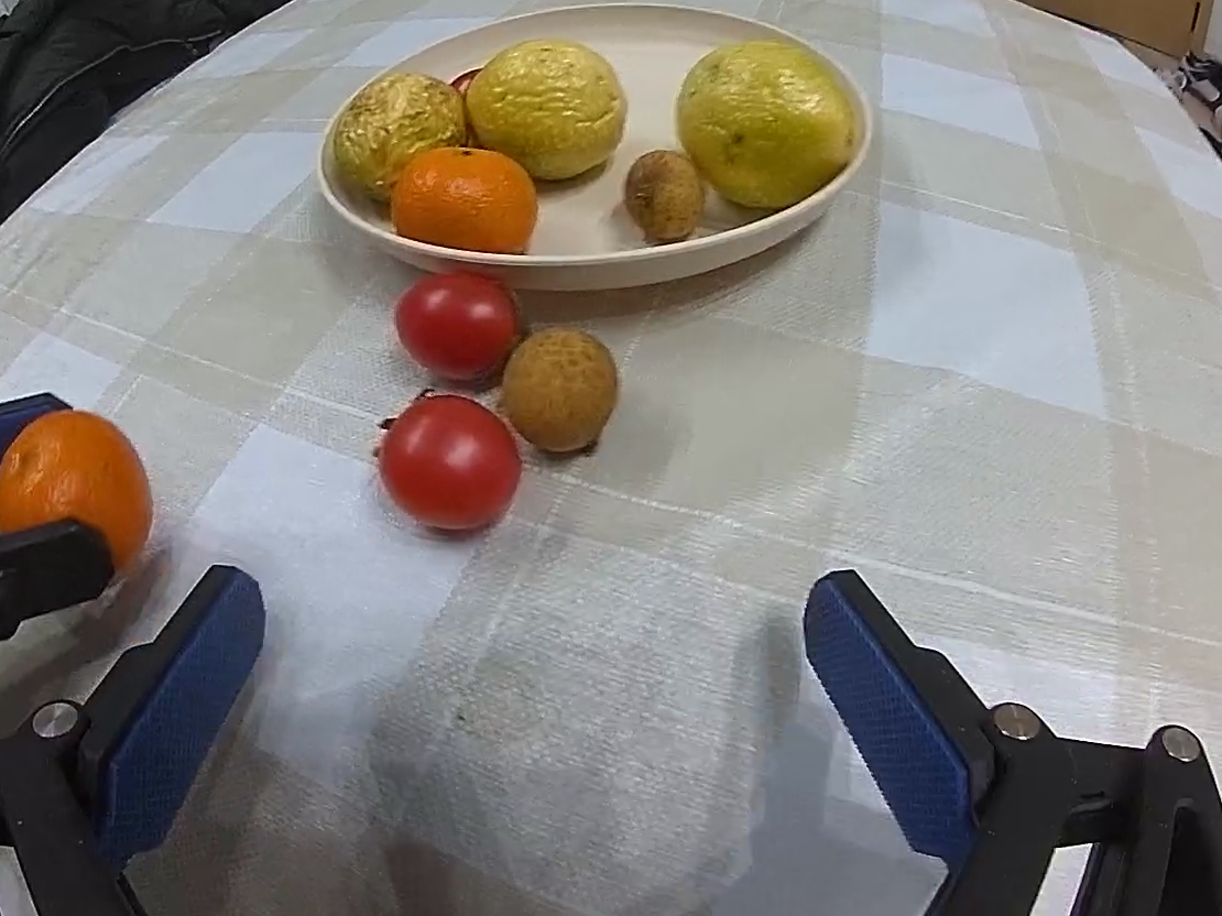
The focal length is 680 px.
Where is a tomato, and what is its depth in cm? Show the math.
Pixel: (448, 459)
Opposite edges: (384, 422), (510, 502)
Apparent span = √((510 − 384)² + (502 − 422)²) = 149 px
Physical span ≈ 3.3 cm
Distance = focal length × physical span ÷ apparent span = 680 × 3.3 ÷ 149 = 15.1 cm
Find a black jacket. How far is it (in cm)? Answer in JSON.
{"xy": [29, 105], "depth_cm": 55.4}
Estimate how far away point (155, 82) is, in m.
0.708
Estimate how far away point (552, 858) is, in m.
0.105
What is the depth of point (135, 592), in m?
0.152
